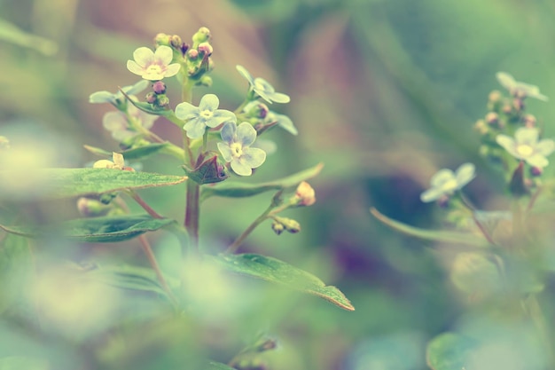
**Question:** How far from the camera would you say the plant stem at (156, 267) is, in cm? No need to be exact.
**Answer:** 15 cm

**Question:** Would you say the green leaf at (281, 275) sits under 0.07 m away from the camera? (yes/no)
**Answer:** No

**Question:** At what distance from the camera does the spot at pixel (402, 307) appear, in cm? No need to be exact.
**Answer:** 23 cm

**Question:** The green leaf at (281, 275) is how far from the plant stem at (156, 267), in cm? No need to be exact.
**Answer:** 2 cm

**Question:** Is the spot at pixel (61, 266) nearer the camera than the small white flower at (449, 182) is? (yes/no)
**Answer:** Yes

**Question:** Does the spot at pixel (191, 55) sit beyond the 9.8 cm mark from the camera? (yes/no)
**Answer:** Yes

